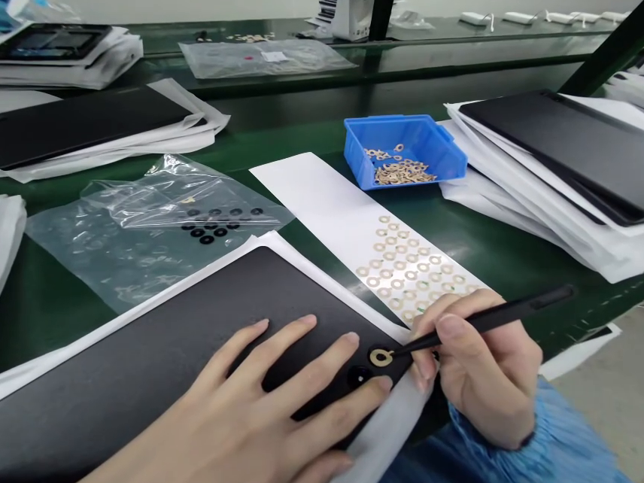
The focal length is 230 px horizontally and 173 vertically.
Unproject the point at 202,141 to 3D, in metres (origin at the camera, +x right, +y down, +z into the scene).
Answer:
(-0.180, -0.201, 0.353)

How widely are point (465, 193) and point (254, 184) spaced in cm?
26.7

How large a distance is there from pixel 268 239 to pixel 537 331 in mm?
268

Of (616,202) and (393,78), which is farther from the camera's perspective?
(393,78)

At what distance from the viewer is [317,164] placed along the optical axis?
32.2 cm

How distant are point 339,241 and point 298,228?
0.05m

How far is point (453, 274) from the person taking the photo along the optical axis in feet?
0.77

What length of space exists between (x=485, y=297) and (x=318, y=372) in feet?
0.36

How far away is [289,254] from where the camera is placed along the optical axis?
207mm

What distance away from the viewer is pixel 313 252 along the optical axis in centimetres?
25.0

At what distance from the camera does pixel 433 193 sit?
1.009 feet

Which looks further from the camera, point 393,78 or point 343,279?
point 393,78

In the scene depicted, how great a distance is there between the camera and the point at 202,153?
38.7 centimetres

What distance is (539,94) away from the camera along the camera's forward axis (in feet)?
0.92

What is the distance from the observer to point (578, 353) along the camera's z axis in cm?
59.9

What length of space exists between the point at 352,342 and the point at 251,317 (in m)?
0.07

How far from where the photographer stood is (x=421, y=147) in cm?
32.1

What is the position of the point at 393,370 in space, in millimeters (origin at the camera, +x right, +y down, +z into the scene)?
(45, 106, 149)

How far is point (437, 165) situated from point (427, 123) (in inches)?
3.00

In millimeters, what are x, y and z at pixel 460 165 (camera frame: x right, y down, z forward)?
(163, -118, 259)
